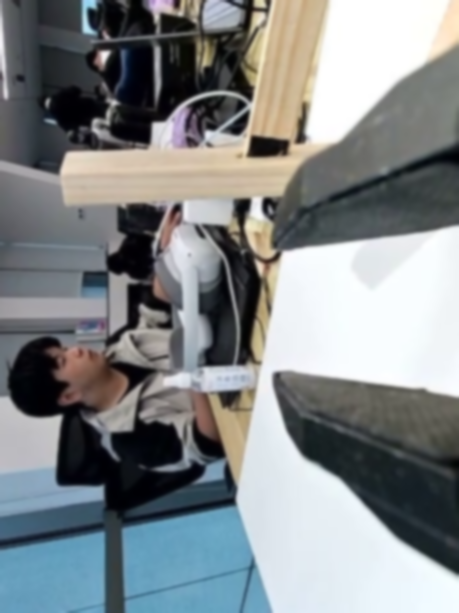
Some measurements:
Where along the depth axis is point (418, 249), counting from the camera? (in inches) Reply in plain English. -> The camera is separated from point (418, 249) by 10.7 inches.
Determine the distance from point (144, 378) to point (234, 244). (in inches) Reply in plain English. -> Measured point to point, point (144, 378) and point (234, 244) are 29.3 inches apart.
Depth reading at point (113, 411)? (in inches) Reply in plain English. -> Point (113, 411) lies at roughly 47.2 inches from the camera.
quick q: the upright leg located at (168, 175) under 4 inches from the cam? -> no
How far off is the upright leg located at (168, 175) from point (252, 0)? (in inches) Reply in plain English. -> A string stretched from point (252, 0) to the upright leg located at (168, 175) would measure 24.1 inches.
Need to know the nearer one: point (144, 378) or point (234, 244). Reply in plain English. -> Point (144, 378) and point (234, 244) differ in depth, and the closer of them is point (234, 244).
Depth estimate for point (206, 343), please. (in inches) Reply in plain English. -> Seen from the camera, point (206, 343) lies at a depth of 29.7 inches.
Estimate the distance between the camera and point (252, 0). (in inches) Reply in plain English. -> The camera depth at point (252, 0) is 25.3 inches.
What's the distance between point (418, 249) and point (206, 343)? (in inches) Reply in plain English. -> Measured point to point, point (418, 249) and point (206, 343) are 20.7 inches apart.
